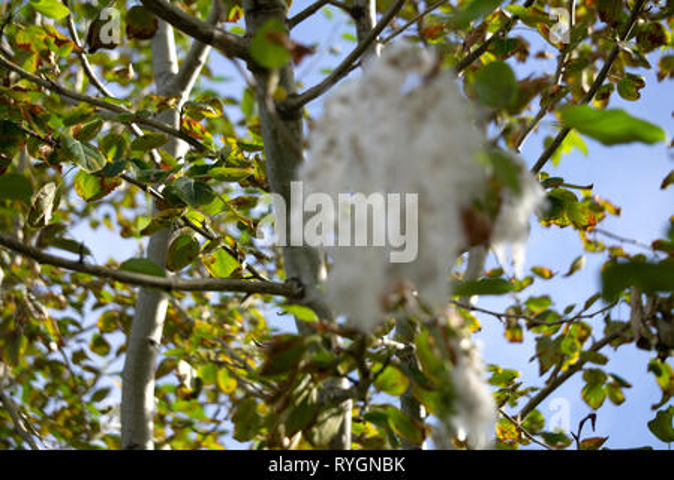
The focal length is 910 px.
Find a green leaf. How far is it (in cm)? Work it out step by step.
Position in the image: (611, 125)
Edges: (562, 114), (665, 137)
Size in the image = √((665 − 562)² + (137 − 114)²) = 106 px
Actual size ≈ 5.4 cm
Depth = focal length × actual size / size in the image = 910 × 5.4 / 106 = 46.4 cm
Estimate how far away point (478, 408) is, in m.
0.458
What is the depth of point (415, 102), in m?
0.435
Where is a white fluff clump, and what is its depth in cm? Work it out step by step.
Position in the image: (403, 158)
Edges: (379, 323), (403, 44)
Size in the image = √((403 − 379)² + (323 − 44)²) = 280 px
Actual size ≈ 13.3 cm
Depth = focal length × actual size / size in the image = 910 × 13.3 / 280 = 43.2 cm
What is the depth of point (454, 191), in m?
0.422
